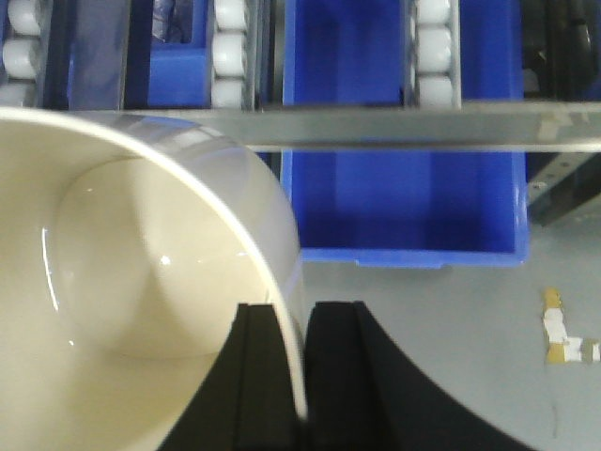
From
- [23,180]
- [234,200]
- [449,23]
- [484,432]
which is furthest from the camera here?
[449,23]

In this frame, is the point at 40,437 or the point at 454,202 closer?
the point at 40,437

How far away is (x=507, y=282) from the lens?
3.156 ft

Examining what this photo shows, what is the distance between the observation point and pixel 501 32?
2.374ft

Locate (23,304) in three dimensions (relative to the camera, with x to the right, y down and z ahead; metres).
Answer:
(-0.101, 0.035, 0.171)

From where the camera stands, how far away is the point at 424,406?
0.07 m

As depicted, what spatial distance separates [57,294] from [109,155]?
2.51 inches

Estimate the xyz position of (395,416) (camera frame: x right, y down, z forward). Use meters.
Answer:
(0.015, 0.031, 0.069)

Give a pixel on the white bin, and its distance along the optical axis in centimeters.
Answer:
(123, 311), 18.1 centimeters

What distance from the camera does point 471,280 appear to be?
3.189ft

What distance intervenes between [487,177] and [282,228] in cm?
77.4

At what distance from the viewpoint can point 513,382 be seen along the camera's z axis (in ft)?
3.01

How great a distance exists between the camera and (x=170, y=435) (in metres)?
0.07

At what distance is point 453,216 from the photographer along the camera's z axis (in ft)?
2.95

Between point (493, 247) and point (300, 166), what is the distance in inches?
14.51

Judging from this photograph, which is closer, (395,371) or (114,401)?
(395,371)

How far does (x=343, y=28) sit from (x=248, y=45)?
620 mm

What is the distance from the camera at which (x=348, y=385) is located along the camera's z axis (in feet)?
0.27
